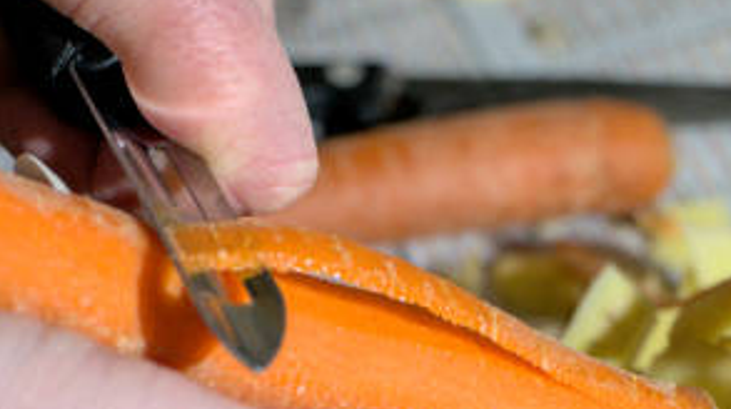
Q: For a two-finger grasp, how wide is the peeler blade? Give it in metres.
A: Approx. 0.015 metres.
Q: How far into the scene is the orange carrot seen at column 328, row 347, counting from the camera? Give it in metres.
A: Approx. 0.394 metres.
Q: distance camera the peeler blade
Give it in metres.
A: Approx. 0.442 metres.
